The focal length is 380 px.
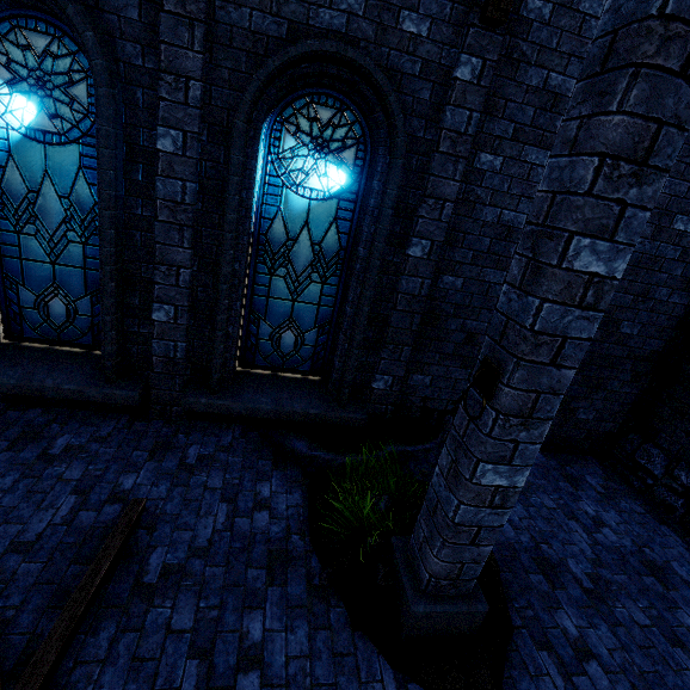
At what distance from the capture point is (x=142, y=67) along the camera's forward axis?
3.72 metres

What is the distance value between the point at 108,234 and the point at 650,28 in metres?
4.59

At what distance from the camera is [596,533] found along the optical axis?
16.6 ft

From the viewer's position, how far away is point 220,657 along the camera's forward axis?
2955 mm

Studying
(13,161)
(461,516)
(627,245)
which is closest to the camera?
(627,245)

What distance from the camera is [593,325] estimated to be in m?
2.36

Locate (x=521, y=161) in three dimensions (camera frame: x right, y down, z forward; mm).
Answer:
(2133, -2225, 4601)

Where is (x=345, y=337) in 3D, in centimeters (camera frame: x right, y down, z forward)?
(1, -11, 517)

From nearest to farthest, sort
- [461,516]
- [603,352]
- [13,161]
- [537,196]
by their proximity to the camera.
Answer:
1. [537,196]
2. [461,516]
3. [13,161]
4. [603,352]

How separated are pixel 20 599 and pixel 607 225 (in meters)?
4.87

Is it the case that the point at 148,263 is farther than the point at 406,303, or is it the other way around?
the point at 406,303

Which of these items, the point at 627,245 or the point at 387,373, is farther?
the point at 387,373

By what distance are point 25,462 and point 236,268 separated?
3.15 metres

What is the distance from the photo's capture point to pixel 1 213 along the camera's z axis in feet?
14.4

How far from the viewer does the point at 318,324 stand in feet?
18.1

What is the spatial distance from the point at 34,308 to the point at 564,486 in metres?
7.83

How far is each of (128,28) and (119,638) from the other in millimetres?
5330

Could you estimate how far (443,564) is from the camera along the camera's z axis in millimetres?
3098

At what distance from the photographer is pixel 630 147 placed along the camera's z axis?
6.39 feet

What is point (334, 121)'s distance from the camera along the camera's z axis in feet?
14.7

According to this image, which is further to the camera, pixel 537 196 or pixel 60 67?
pixel 60 67

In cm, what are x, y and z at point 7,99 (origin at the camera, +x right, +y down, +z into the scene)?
(-361, -263, 398)

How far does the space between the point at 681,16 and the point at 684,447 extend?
6.19 meters
